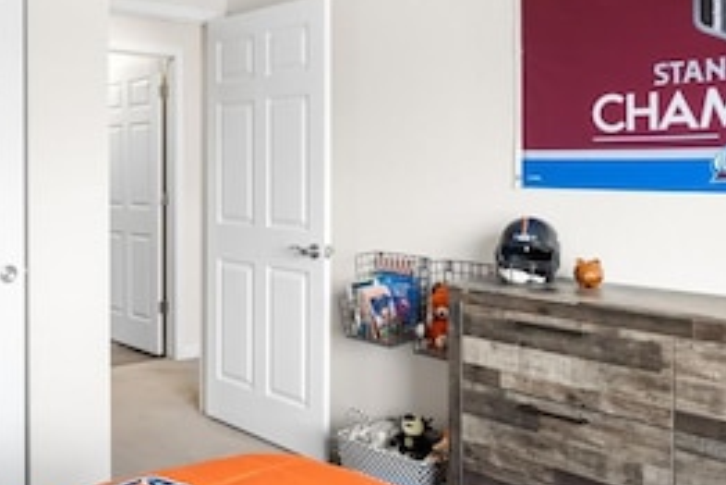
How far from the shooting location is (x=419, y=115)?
3.49m

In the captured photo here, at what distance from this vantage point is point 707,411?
7.75 ft

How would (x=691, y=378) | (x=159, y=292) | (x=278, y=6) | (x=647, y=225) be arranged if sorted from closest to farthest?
(x=691, y=378), (x=647, y=225), (x=278, y=6), (x=159, y=292)

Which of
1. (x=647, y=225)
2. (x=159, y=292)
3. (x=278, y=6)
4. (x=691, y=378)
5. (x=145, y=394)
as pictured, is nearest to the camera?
(x=691, y=378)

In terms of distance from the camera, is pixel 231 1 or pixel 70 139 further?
pixel 231 1

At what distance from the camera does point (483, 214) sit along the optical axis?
3305 millimetres

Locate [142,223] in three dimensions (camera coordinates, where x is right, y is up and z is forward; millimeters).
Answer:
(-1570, 143, 5791)

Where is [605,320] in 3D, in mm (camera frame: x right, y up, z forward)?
(687, -215, 2543)

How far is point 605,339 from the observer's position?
254 centimetres

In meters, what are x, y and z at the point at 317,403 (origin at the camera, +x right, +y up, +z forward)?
(-0.22, -0.70, 3.79)

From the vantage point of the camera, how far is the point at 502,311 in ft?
9.10

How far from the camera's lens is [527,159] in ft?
10.3

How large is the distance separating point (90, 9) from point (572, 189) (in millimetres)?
1943

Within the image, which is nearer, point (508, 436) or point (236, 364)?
point (508, 436)

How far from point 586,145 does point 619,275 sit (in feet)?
1.50

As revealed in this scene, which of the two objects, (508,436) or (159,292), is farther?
(159,292)

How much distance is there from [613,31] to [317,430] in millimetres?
2073

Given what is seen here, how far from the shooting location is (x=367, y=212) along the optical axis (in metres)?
3.73

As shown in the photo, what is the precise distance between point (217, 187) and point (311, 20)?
1038 mm

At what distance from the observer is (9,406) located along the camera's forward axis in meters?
3.04

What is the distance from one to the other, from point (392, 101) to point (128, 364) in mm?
2917

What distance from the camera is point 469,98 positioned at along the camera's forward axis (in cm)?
332

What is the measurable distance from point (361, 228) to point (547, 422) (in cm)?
136
